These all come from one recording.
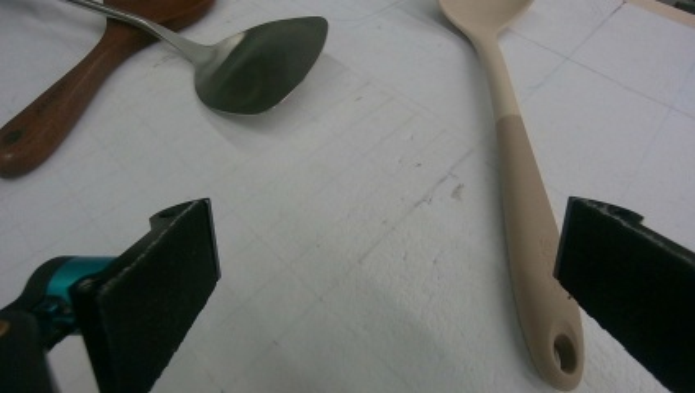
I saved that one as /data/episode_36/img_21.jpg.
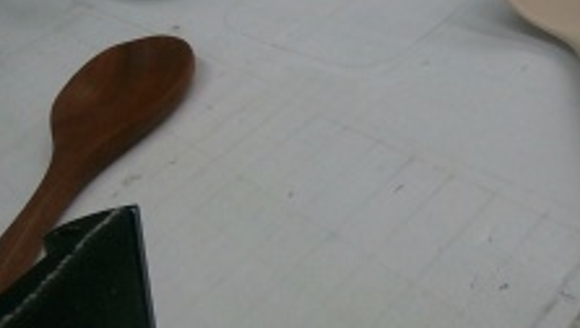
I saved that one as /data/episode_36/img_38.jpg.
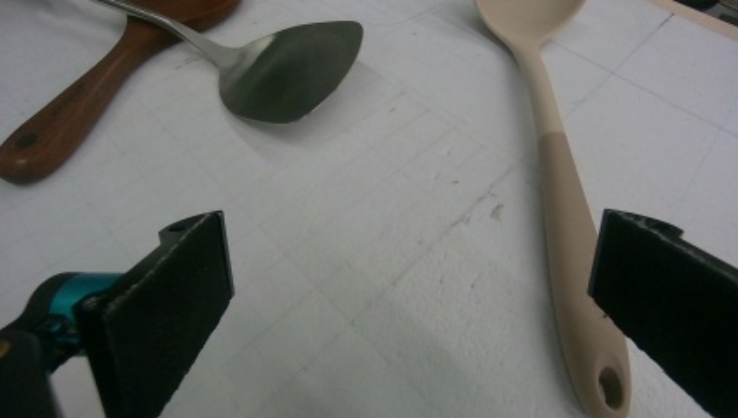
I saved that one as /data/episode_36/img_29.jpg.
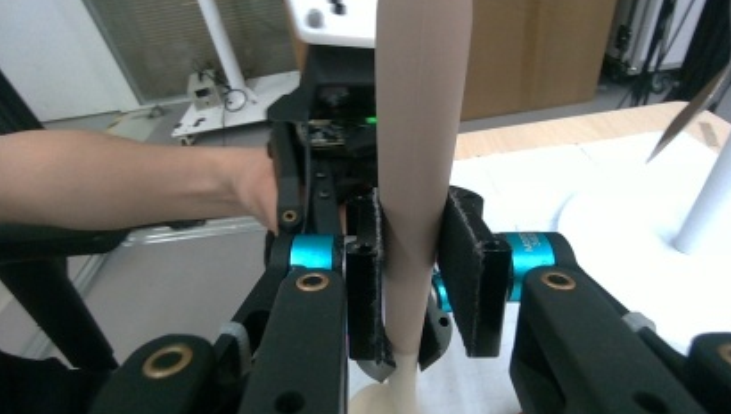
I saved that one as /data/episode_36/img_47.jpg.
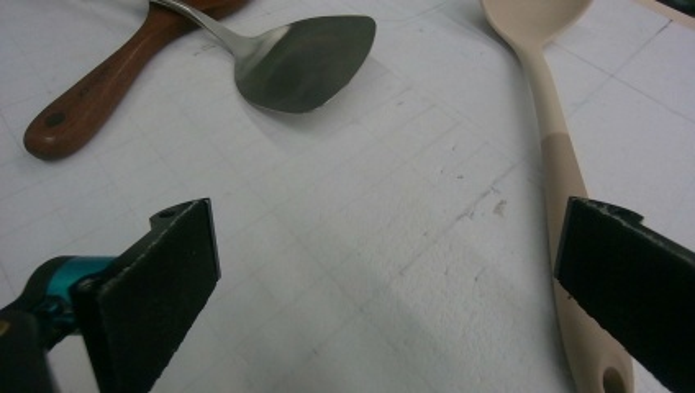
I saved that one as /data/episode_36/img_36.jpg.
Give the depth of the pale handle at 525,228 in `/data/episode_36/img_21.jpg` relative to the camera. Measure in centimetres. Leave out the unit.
15.5
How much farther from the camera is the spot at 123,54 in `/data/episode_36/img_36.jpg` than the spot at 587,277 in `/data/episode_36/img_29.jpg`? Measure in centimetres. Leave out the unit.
4.7
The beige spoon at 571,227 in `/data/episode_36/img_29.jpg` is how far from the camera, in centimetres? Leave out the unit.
16.1
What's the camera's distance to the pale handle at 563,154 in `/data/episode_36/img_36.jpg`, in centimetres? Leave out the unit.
17.9
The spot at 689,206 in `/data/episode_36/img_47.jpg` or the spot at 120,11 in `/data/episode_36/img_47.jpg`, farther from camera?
spot at 120,11 in `/data/episode_36/img_47.jpg`
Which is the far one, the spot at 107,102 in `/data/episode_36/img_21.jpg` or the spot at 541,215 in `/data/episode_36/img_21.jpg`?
spot at 107,102 in `/data/episode_36/img_21.jpg`
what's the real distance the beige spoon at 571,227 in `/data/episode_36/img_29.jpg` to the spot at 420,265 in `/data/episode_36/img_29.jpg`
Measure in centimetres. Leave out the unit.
6.7
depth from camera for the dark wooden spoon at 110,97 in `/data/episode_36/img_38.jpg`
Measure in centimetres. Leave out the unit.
32.1
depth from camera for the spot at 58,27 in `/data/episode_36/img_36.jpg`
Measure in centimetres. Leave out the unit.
22.4
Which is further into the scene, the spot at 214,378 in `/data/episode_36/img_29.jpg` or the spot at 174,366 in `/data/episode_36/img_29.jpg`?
spot at 214,378 in `/data/episode_36/img_29.jpg`
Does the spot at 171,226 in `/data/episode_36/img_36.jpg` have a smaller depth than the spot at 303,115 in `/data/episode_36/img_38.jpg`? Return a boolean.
true
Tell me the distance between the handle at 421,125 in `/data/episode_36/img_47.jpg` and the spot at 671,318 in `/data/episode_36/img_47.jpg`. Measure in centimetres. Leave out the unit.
32.3
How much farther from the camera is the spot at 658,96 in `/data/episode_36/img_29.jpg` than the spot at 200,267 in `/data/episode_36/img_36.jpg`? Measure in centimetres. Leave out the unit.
16.4
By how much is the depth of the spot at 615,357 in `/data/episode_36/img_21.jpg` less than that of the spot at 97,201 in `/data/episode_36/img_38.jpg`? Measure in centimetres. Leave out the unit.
12.7
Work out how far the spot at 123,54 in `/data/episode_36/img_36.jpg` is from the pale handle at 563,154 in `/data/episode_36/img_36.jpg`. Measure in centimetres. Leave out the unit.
24.0
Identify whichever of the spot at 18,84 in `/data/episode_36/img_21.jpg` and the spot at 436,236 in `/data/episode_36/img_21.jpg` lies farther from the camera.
spot at 18,84 in `/data/episode_36/img_21.jpg`
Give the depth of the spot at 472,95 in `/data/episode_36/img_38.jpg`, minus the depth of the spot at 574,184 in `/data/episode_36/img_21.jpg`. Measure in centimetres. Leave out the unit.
5.4
